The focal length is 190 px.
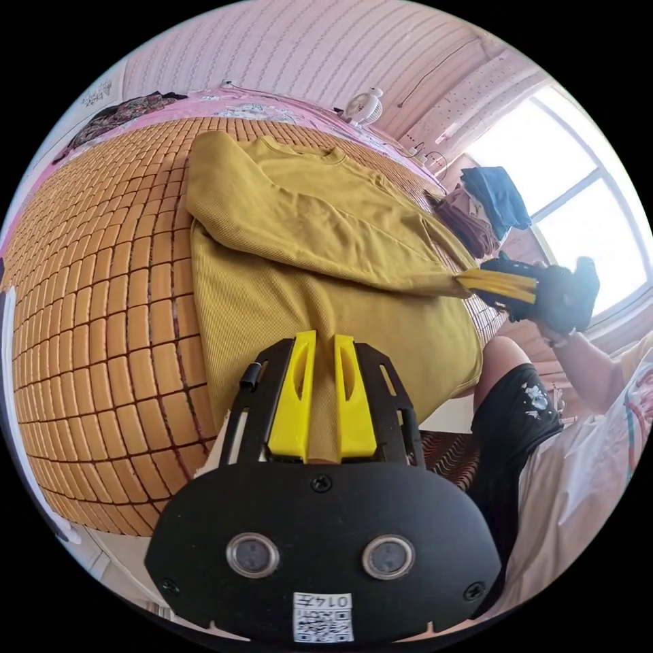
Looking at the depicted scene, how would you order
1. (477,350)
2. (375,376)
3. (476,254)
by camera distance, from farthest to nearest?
(476,254), (477,350), (375,376)

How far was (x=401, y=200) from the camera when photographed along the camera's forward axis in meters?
0.402

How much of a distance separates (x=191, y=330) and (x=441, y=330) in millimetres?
305

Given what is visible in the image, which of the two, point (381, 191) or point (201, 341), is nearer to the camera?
point (201, 341)

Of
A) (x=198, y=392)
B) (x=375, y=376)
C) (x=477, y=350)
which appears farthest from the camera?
(x=477, y=350)

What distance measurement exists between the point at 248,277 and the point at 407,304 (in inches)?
7.66

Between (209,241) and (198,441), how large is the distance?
0.581 feet

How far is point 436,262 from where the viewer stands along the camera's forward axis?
32.8cm

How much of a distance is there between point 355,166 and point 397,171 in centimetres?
35.3

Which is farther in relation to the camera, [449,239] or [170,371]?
[449,239]

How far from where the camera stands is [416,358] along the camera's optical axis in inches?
8.56

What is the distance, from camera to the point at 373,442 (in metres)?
0.062

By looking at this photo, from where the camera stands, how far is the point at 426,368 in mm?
221

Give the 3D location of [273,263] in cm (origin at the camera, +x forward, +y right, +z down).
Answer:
(18.0, -5.5, -6.9)

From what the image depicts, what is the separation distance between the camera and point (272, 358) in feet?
0.319

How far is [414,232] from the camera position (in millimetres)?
342

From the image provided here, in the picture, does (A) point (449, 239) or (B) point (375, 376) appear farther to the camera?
(A) point (449, 239)

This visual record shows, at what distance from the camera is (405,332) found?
221 millimetres

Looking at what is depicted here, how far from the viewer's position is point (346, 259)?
215 millimetres

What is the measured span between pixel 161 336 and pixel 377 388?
0.517ft

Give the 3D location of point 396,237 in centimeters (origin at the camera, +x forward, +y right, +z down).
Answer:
(29.7, 12.0, -16.6)

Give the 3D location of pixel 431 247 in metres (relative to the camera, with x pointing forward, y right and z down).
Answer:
(0.346, 0.218, -0.178)

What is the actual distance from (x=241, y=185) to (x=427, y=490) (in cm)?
26.1
